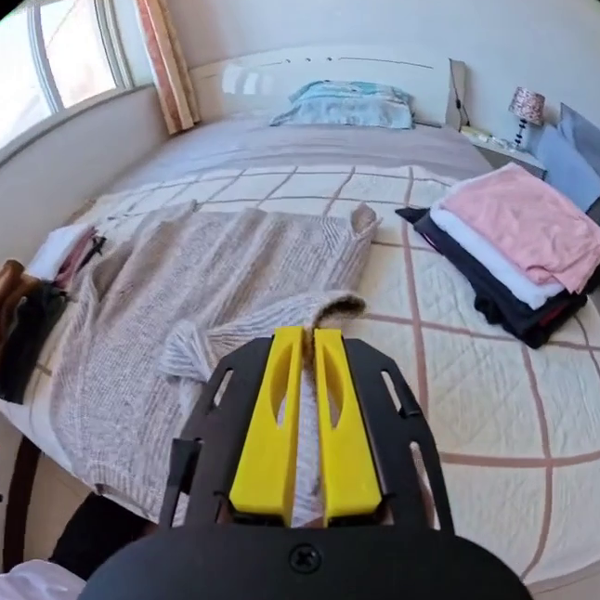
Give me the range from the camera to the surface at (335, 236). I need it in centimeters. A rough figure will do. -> 50
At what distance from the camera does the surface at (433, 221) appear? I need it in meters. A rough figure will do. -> 0.46
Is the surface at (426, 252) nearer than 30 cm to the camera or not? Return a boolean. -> False
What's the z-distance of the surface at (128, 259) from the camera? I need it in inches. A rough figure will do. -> 20
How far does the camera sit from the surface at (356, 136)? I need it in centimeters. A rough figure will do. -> 109
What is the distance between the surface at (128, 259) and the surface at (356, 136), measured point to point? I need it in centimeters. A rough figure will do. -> 107
